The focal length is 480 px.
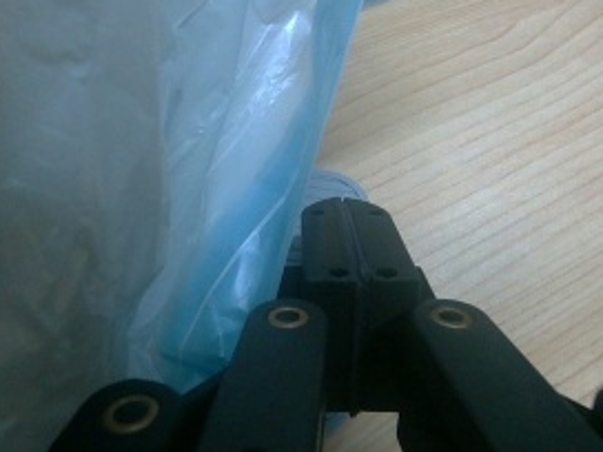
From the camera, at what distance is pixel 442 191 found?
0.485 ft

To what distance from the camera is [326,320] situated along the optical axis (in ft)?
0.232

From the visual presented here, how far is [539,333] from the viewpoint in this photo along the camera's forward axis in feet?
0.398

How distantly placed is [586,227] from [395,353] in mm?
91

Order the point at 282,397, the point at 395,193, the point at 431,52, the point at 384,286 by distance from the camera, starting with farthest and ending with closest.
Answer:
the point at 431,52 → the point at 395,193 → the point at 384,286 → the point at 282,397

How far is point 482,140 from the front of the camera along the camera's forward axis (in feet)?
0.518

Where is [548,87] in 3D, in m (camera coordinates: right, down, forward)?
(0.087, -0.049, 0.169)

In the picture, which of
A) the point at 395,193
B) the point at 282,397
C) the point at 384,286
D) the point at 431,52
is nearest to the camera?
the point at 282,397

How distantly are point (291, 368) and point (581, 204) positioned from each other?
11.8 cm

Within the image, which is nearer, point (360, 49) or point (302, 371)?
point (302, 371)

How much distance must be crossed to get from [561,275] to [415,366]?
81 mm

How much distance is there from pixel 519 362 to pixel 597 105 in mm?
137

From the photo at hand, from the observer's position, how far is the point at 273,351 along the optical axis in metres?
0.064

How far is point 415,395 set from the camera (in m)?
0.070

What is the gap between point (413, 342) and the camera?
0.232 ft

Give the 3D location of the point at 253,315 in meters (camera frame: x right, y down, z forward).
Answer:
(-0.007, 0.014, 0.073)

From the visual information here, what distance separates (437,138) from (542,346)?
0.073 metres

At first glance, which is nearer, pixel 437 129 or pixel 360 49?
pixel 437 129

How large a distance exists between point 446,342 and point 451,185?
91 millimetres

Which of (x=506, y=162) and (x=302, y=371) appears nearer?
(x=302, y=371)

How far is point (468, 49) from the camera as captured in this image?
18.4 cm

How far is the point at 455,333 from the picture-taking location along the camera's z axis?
68 millimetres

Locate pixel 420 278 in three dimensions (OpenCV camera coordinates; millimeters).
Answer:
(21, 9, 84)
